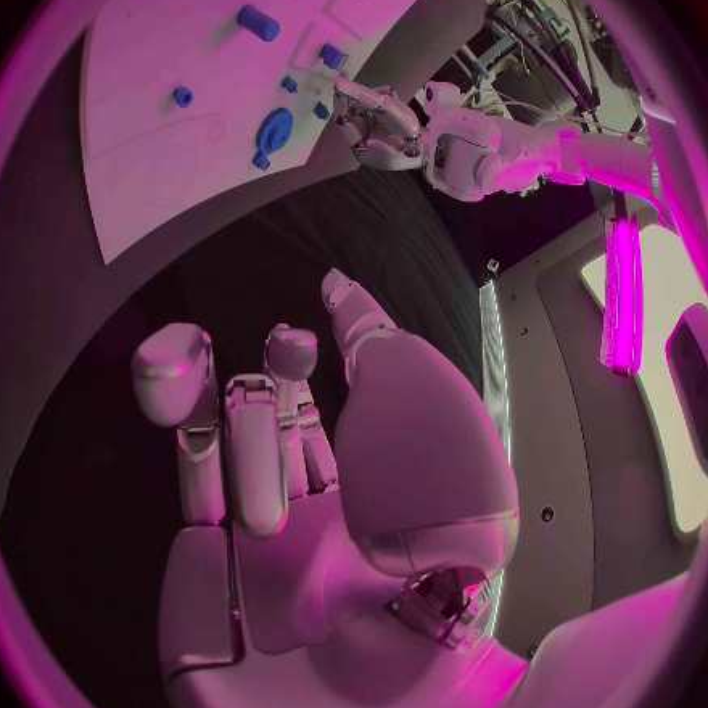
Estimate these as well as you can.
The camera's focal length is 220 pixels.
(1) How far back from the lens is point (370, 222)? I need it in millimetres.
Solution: 1400
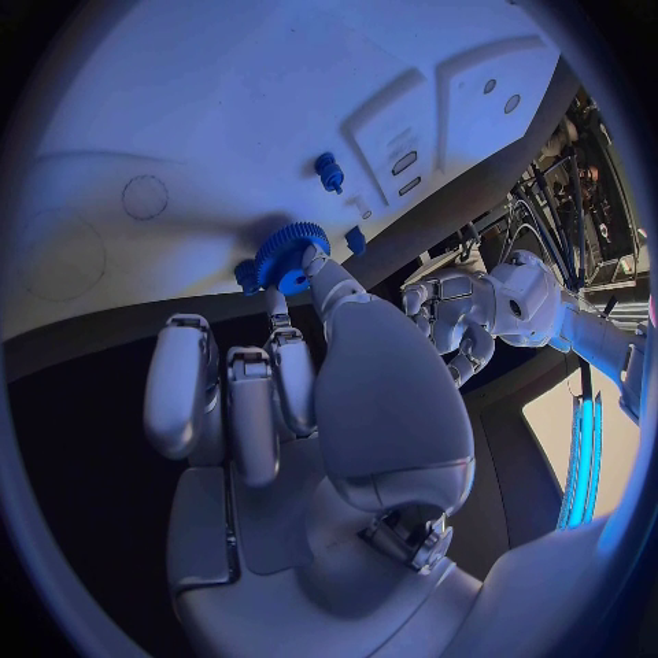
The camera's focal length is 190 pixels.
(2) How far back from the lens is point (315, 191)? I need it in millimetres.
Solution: 121
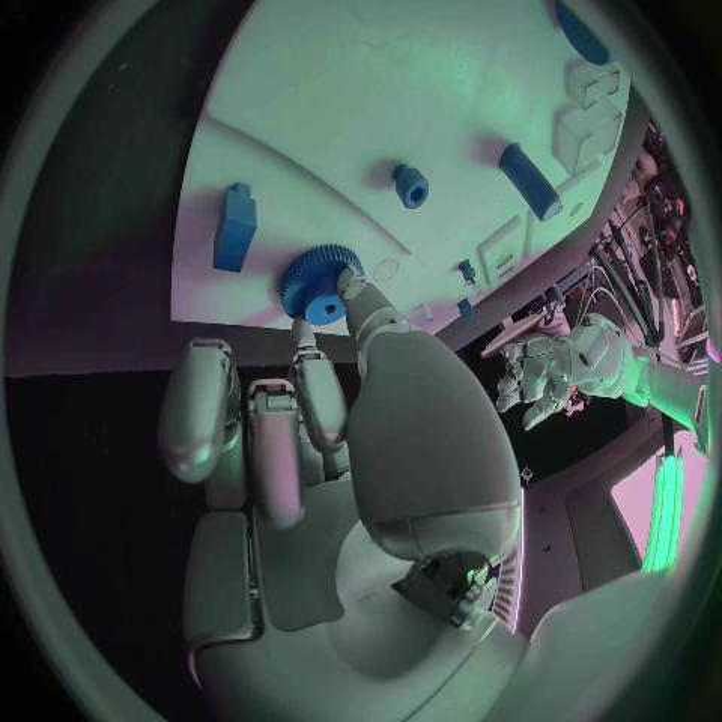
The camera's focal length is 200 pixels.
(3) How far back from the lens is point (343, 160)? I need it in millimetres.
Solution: 66
